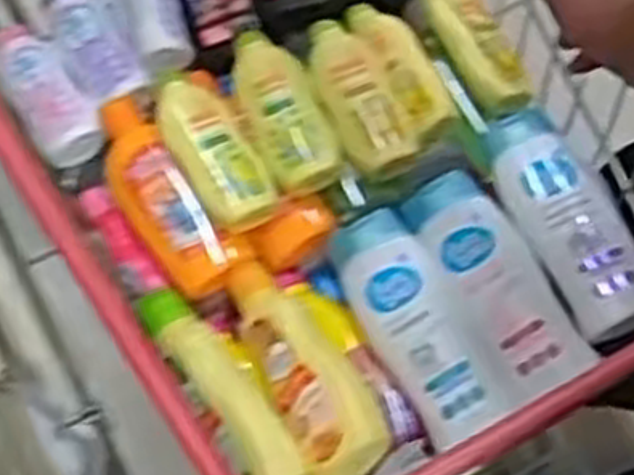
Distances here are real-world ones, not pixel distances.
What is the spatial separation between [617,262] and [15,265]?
0.77m

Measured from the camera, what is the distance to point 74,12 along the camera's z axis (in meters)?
0.98

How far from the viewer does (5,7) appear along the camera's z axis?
3.140 feet

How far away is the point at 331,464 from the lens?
0.77 metres

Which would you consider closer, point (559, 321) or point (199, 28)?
point (559, 321)

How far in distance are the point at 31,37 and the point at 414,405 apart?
0.43m

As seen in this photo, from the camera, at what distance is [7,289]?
1.35 metres

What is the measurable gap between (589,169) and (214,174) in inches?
10.19

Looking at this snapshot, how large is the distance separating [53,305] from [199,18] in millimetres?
545

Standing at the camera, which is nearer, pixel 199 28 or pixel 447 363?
pixel 447 363

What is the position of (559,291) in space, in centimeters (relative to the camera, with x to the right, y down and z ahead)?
(15.9, 3.5, 80.9)

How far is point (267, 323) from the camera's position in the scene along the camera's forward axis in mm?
826

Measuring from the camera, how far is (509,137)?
0.86 metres

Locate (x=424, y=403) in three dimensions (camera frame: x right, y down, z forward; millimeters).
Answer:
(69, 107, 798)

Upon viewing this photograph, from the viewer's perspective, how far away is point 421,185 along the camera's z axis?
884mm

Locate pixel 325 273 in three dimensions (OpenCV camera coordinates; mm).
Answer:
(6, 26, 907)

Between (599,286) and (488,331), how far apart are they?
78mm

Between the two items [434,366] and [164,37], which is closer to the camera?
[434,366]

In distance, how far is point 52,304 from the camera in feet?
4.57

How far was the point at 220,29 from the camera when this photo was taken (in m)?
0.94

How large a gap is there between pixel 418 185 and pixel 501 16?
13.8 cm
